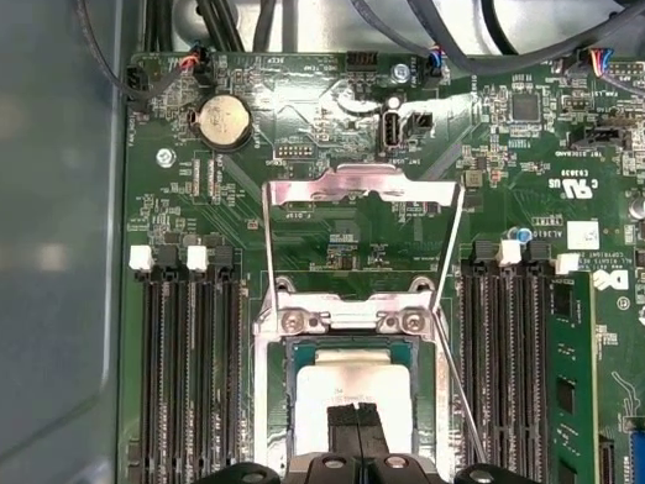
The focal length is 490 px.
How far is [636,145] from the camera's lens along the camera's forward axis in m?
0.199

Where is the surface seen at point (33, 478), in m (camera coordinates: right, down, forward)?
(-0.081, 0.067, 0.140)

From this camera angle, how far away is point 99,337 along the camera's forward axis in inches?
7.10

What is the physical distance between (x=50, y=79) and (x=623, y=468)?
24.8 centimetres

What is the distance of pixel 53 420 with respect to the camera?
149 millimetres

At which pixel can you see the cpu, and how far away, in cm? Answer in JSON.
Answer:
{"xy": [347, 385], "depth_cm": 18.4}

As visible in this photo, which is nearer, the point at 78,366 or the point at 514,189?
the point at 78,366

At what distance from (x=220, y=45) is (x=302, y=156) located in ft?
0.204

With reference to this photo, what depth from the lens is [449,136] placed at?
19.8 cm

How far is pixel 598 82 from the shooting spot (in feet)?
0.656

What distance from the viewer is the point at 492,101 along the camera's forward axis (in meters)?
0.199

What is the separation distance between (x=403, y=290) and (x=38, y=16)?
0.152 m

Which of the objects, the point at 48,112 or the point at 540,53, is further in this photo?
the point at 540,53

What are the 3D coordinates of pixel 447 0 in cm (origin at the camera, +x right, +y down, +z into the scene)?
(5.6, -10.8, 21.4)

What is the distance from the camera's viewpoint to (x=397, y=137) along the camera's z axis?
0.184 metres

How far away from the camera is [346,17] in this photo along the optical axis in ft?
0.695

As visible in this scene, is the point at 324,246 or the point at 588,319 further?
the point at 324,246

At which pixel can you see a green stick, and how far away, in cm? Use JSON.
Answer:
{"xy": [570, 408], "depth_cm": 17.4}

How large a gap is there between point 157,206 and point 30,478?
99 mm
